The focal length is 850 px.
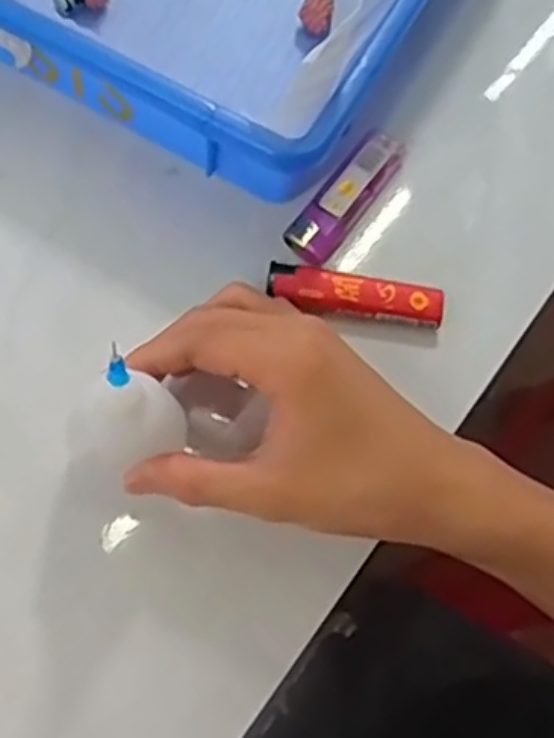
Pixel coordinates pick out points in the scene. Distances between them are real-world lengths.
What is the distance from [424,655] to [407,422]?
22.9 cm

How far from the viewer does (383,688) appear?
0.500 meters

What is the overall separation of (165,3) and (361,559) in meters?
0.304

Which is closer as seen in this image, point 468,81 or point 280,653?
point 280,653

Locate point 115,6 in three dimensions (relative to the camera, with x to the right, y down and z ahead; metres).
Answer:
(-0.086, -0.194, 0.435)

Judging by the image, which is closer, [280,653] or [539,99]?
[280,653]

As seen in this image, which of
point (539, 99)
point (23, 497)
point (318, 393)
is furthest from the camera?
point (539, 99)

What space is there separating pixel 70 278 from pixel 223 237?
74mm

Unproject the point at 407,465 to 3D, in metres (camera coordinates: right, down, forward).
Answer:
(0.045, 0.033, 0.309)

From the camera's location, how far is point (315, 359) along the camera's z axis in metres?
0.303

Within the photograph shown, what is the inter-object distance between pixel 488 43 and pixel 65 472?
1.066 ft

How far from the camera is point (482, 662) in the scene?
493 millimetres

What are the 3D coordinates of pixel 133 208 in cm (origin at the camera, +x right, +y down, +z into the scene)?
(-6.8, -7.7, 39.9)

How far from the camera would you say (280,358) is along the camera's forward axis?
0.304 meters

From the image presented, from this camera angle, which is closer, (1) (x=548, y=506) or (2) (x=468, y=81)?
(1) (x=548, y=506)

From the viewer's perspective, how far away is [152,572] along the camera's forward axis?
0.334m

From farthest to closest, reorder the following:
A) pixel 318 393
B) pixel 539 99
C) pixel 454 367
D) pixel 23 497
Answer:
pixel 539 99
pixel 454 367
pixel 23 497
pixel 318 393

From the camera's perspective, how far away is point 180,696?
322 millimetres

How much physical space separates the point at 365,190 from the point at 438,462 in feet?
0.489

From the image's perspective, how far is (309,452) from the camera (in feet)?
1.014

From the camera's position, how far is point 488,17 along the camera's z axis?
47.1cm

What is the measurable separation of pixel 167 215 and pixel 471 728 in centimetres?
31.7

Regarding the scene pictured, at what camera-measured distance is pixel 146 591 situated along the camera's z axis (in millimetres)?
332
